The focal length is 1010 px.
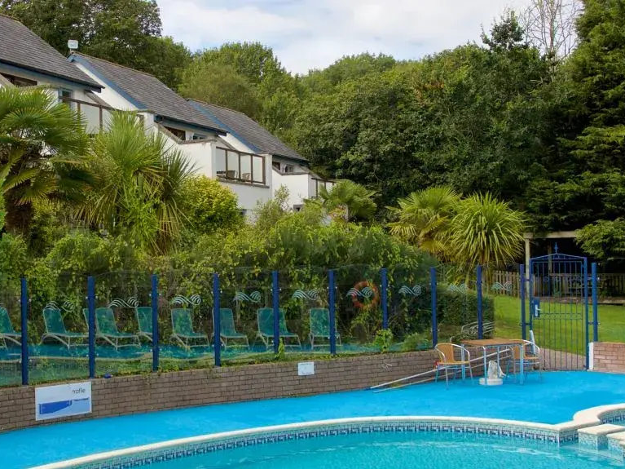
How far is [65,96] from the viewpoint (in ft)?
90.9

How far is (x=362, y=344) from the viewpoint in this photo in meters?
16.5

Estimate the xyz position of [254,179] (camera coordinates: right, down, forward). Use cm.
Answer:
(-181, -169, 3121)

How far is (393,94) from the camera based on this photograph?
40748 millimetres

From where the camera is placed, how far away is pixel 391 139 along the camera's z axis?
3861 centimetres

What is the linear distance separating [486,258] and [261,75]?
4625cm

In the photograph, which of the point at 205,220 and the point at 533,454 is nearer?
the point at 533,454

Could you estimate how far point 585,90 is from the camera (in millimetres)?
31696

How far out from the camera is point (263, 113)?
55.4 m

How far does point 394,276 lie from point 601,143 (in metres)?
15.4

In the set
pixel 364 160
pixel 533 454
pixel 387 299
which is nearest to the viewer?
pixel 533 454

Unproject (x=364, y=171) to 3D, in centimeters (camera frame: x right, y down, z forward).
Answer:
(198, -244, 3955)

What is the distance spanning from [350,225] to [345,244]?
2598 mm

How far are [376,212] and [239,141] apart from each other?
585cm

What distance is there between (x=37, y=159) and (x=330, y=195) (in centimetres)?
1672

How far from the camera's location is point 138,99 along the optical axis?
1239 inches

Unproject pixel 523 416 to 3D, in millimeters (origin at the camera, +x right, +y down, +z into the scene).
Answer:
(2717, 2363, 13471)

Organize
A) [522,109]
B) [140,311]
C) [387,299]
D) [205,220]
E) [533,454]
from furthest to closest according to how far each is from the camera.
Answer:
[522,109] → [205,220] → [387,299] → [140,311] → [533,454]

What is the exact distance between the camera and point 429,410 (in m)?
13.9

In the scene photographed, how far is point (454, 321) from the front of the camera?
1834 cm

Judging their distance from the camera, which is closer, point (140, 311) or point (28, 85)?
point (140, 311)

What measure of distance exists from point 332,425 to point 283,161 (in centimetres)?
2803

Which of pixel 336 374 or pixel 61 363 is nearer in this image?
pixel 61 363
